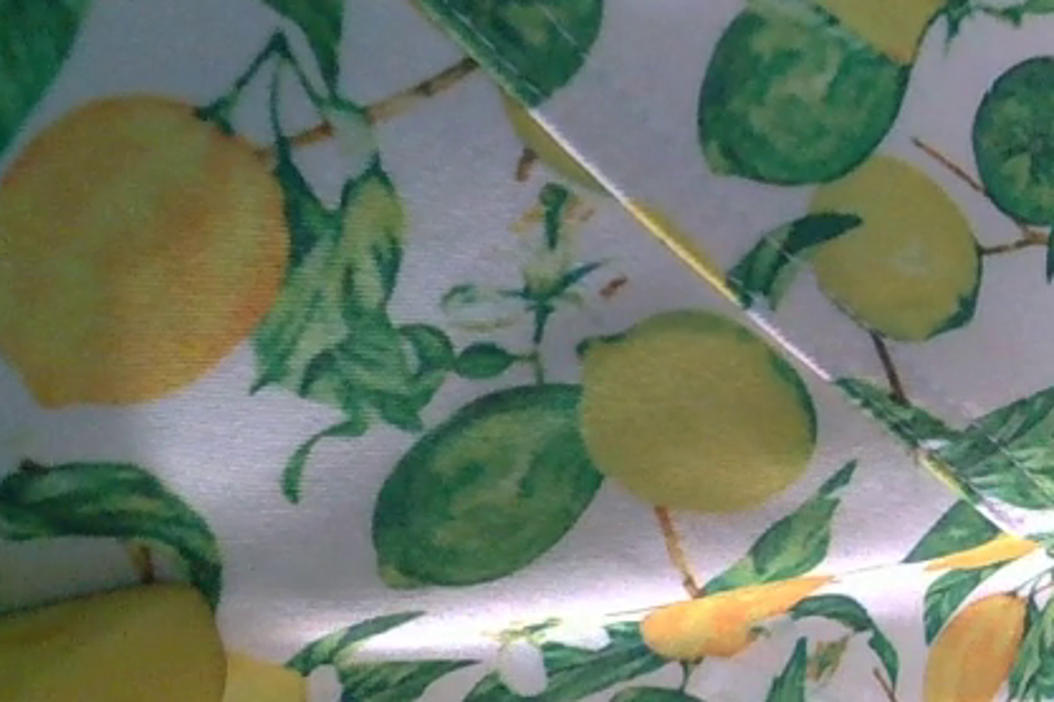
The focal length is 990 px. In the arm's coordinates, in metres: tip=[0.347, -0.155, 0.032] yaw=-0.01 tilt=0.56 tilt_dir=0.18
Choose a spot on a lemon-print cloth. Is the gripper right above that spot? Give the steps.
Lemon-print cloth: at (696, 364)
Going straight down, the gripper lands at: (582, 525)
Offset right in the image ≈ 0.014 m
Offset up in the image ≈ 0.016 m
Image right, in the arm's axes = (cos(yaw), sin(yaw)) = (cos(-0.01), sin(-0.01)) = (1.000, -0.010)
Image up, in the arm's axes = (-sin(yaw), cos(yaw)) = (0.010, 1.000)
Move = offset right × image right + offset up × image up = 0.014 × (1.000, -0.010) + 0.016 × (0.010, 1.000) = (0.014, 0.016) m
Target = tip + move = (0.347, -0.155) + (0.014, 0.016) = (0.361, -0.139) m
Length of the move = √(0.014² + 0.016²) = 0.021 m
Lined up (within 0.02 m)? 0.021 ≥ 0.02, so no
